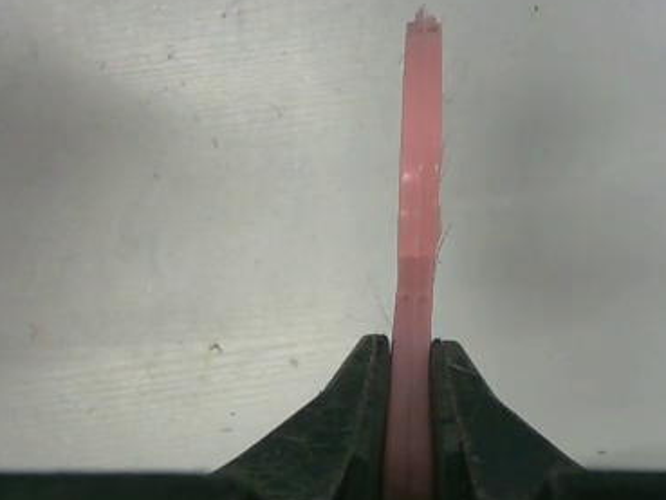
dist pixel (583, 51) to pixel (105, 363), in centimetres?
32.3
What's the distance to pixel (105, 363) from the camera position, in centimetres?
42.5
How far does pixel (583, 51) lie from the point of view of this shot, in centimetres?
38.1
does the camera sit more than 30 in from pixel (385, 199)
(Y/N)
N.
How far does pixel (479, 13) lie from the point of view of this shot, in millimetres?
382
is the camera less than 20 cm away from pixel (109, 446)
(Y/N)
N.
